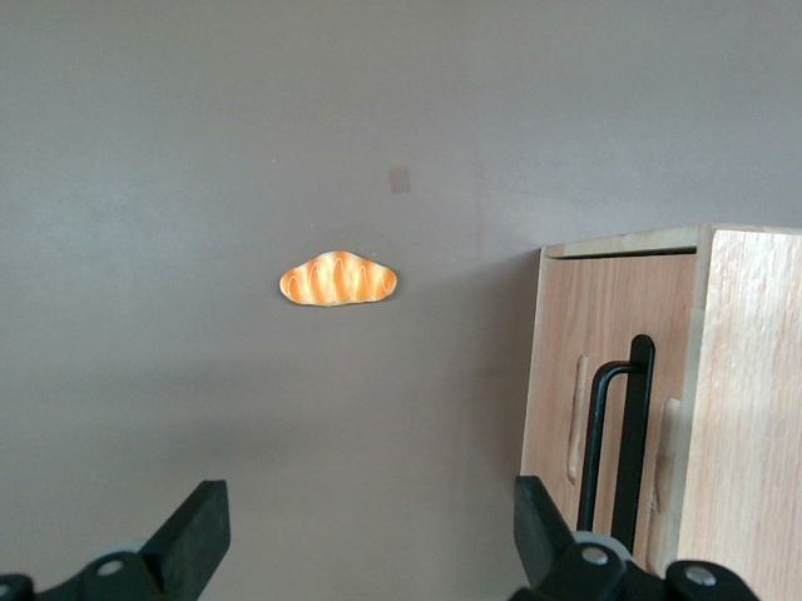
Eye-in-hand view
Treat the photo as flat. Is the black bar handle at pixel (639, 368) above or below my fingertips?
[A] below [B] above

B

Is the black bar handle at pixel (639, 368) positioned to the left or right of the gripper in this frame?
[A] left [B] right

B

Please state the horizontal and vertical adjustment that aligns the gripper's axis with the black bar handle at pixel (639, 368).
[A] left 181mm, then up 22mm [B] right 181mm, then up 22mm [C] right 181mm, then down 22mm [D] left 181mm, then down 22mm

C

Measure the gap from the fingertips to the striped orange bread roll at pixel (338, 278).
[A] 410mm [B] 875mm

A

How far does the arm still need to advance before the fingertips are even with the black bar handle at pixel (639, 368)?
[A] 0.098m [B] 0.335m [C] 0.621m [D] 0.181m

D

